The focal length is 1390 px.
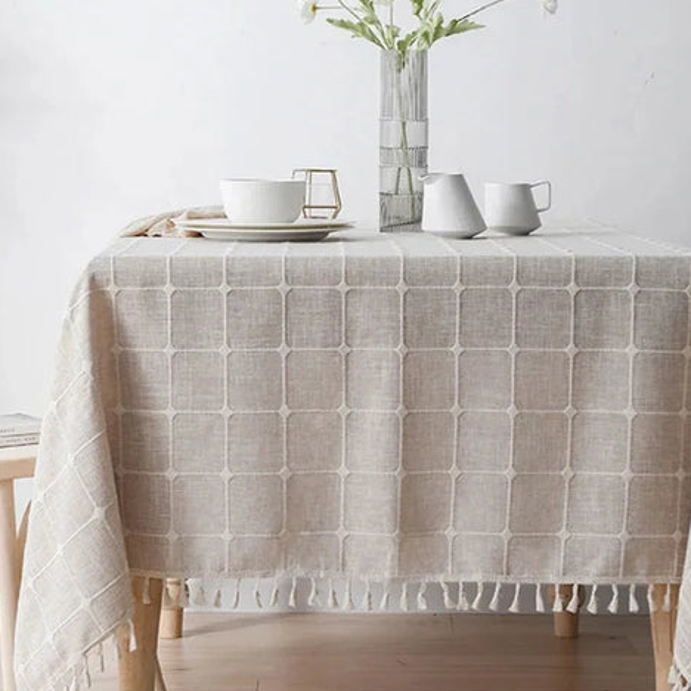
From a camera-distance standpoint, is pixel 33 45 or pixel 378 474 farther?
pixel 33 45

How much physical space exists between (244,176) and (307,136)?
0.14m

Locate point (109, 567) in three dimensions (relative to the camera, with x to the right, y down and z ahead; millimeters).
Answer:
(-267, 252, 1582)

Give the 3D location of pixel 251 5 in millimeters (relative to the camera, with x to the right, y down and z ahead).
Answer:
(-175, -636, 2594)

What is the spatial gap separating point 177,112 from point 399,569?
4.14 feet

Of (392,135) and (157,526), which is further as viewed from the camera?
(392,135)

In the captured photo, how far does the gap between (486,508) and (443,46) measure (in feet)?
3.99

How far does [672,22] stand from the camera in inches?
102

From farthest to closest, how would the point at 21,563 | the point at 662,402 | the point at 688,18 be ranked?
1. the point at 688,18
2. the point at 21,563
3. the point at 662,402

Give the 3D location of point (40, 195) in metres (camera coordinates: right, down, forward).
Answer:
(-0.58, -0.28, 2.65)

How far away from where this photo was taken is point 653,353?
5.25ft

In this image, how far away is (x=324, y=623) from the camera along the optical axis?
2651 millimetres

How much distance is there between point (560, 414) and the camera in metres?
1.62

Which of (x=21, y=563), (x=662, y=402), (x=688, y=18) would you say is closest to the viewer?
(x=662, y=402)

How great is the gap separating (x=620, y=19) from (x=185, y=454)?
1.40m

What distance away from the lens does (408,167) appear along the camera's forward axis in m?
2.05

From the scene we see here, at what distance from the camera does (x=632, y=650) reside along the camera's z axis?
250cm

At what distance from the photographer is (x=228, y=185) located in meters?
1.85

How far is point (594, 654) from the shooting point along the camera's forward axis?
8.11 ft

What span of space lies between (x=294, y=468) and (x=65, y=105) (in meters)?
1.24

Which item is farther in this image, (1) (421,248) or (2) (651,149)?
(2) (651,149)

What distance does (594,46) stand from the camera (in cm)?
260

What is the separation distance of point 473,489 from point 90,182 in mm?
1279
